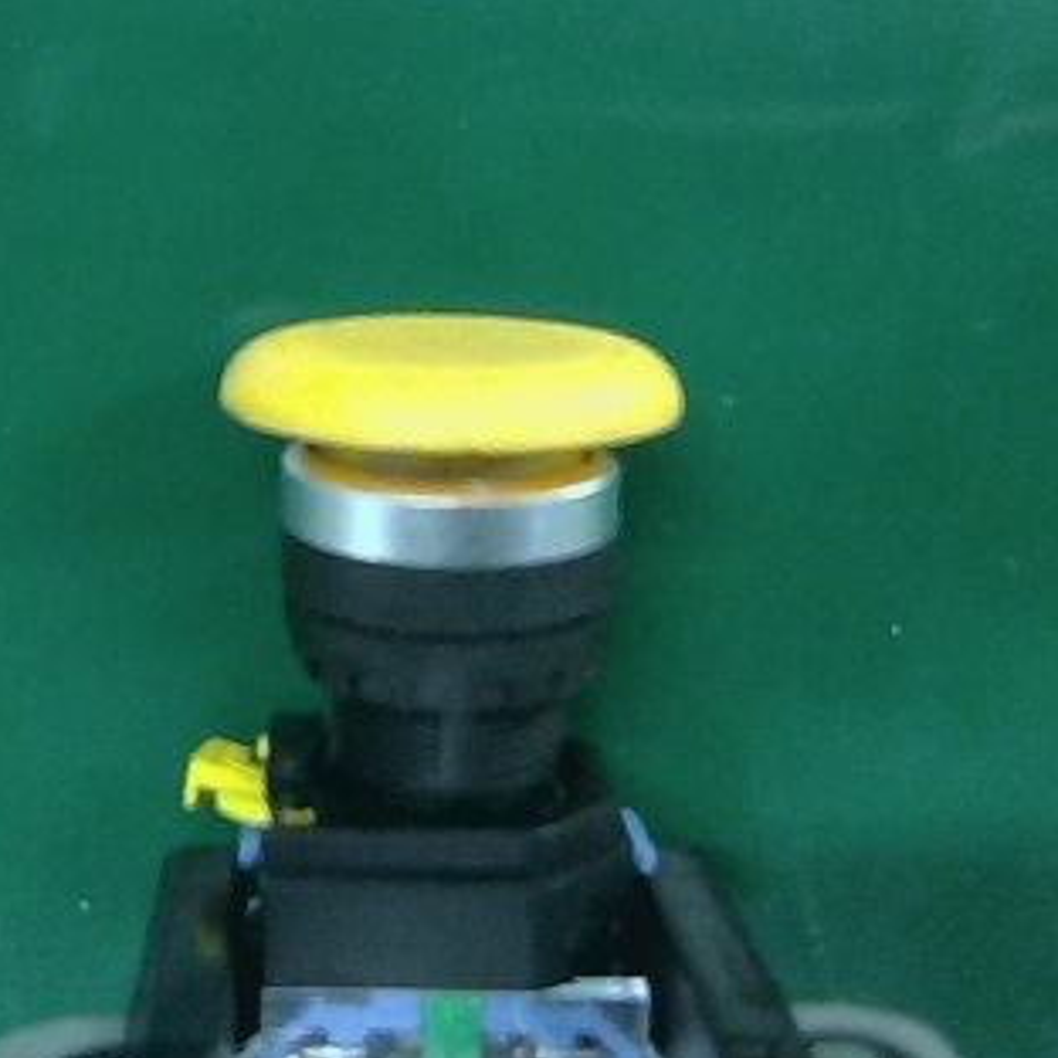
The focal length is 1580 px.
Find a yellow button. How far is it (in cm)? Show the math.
Pixel: (493, 388)
Opposite edges: (222, 386), (679, 386)
Apparent size = 679 - 222 = 457 px
Real size ≈ 4.0 cm
Distance from the camera = focal length * real size / apparent size = 1580 * 4.0 / 457 = 13.8 cm
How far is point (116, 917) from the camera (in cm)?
15.5
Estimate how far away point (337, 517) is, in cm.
13.1
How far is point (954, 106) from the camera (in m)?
0.143
